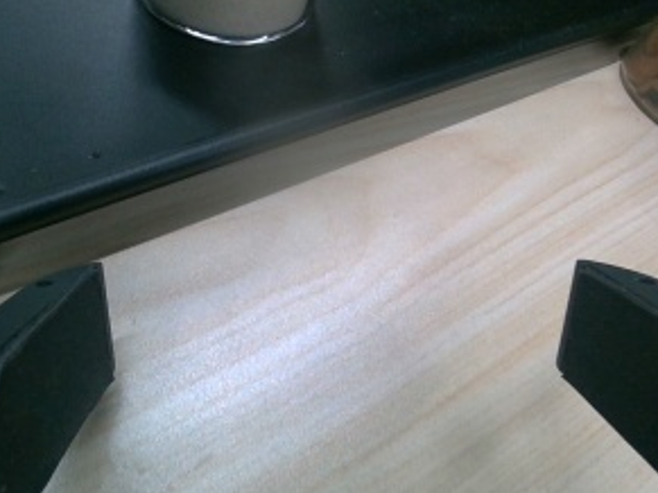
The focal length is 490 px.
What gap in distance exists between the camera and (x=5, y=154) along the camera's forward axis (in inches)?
4.30

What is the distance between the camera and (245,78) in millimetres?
141

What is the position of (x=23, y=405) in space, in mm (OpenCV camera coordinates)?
(-41, 21, 62)

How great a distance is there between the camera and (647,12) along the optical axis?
0.688ft

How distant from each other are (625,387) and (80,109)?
13.1 cm

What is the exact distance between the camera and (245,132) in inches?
4.79

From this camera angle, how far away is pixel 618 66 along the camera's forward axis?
0.21 meters

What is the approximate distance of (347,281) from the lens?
0.424ft

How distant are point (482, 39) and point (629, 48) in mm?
78

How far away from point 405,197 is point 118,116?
0.08 m

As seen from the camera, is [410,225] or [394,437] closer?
[394,437]

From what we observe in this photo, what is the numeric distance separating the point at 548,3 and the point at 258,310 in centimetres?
18.0

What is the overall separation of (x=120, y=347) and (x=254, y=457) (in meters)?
0.04

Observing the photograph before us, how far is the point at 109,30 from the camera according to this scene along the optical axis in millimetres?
138

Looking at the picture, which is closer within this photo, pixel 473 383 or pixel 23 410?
pixel 23 410

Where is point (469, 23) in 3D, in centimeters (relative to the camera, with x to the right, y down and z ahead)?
(5.1, -8.2, 18.5)

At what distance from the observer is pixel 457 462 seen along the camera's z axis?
0.11 metres

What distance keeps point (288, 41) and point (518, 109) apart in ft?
0.29

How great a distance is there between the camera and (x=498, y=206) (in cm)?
15.6

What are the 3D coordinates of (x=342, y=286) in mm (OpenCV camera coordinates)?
(3, 10, 128)

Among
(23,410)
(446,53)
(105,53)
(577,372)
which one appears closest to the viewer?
(23,410)

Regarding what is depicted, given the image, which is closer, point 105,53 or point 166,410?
point 166,410

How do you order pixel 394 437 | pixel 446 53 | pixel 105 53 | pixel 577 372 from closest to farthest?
pixel 577 372, pixel 394 437, pixel 105 53, pixel 446 53
